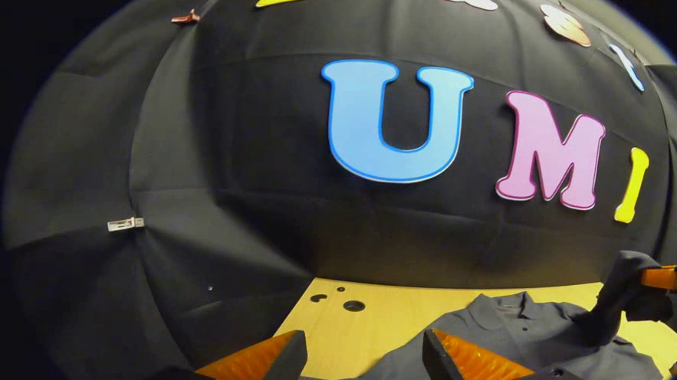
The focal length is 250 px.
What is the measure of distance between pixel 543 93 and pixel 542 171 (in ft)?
0.793

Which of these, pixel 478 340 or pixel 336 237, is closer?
pixel 478 340

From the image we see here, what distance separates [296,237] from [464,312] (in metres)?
0.475

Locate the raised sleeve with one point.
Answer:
(616,293)

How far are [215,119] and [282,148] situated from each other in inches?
8.19

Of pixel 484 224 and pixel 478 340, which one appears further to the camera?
pixel 484 224

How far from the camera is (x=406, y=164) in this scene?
0.508 meters

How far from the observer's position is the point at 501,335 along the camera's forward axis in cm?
35.7

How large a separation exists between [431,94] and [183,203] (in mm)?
643

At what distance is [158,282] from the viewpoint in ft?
1.465

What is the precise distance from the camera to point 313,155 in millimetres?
538

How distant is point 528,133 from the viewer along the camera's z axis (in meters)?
0.439

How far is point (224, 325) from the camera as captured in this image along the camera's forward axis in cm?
52.0

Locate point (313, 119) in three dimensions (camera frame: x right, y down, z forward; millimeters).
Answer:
(-56, -176, 519)

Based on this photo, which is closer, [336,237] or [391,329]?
[391,329]

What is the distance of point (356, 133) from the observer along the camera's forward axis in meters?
0.507

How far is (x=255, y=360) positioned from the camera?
0.289 feet

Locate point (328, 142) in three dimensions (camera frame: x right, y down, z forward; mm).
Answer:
(-23, -119, 525)
